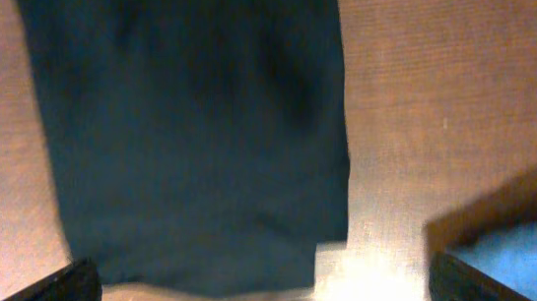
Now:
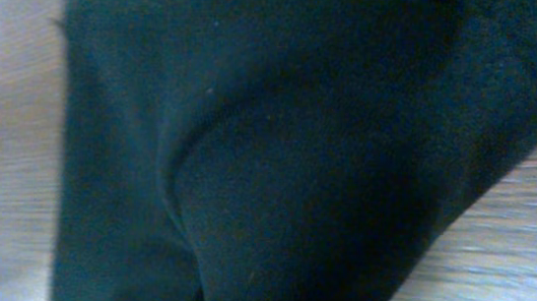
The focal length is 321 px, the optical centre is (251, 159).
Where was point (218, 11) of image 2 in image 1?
out of view
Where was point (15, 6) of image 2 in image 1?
out of view
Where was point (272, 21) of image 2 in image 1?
out of view
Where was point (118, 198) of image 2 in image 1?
[39, 97]
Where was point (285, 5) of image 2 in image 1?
out of view
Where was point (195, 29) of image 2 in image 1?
out of view
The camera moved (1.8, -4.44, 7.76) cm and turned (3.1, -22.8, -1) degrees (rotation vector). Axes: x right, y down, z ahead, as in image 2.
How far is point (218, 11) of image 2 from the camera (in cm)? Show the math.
Match in image 1: out of view, so can't triangulate
Estimated depth ~ 11.5 cm
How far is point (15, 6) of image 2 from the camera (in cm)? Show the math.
Match in image 1: out of view, so can't triangulate
Estimated depth ~ 16.9 cm
